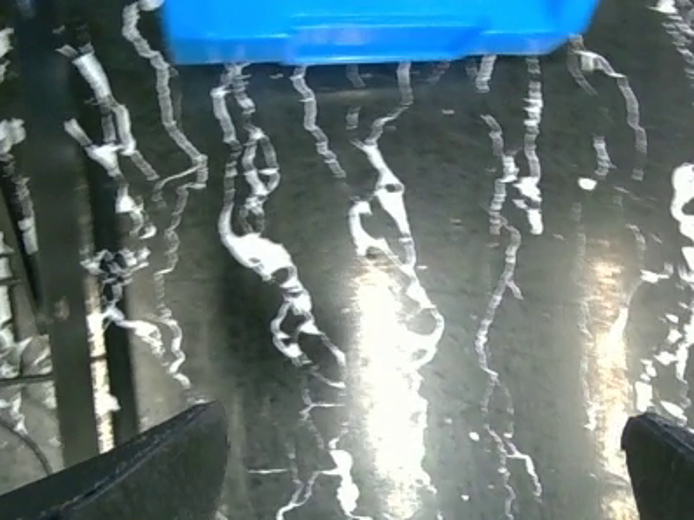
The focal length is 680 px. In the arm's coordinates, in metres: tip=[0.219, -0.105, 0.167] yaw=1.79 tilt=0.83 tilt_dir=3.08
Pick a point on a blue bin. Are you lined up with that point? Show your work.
Blue bin: at (423, 4)
Going straight down, the gripper lands at: (327, 352)
Gap right in the image ≈ 0.025 m
Gap up in the image ≈ 0.130 m
Image right, in the arm's axes = (cos(yaw), sin(yaw)) = (cos(1.79), sin(1.79)) = (-0.217, 0.976)
Image up, in the arm's axes = (-sin(yaw), cos(yaw)) = (-0.976, -0.217)
Move = gap right × image right + gap up × image up = 0.025 × (-0.217, 0.976) + 0.130 × (-0.976, -0.217) = (-0.132, -0.004) m
Goal = tip + move = (0.219, -0.105) + (-0.132, -0.004) = (0.087, -0.109) m
Length of the move = √((-0.132)² + (-0.004)²) = 0.132 m
Lined up (within 0.02 m)? 0.132 ≥ 0.02, so no
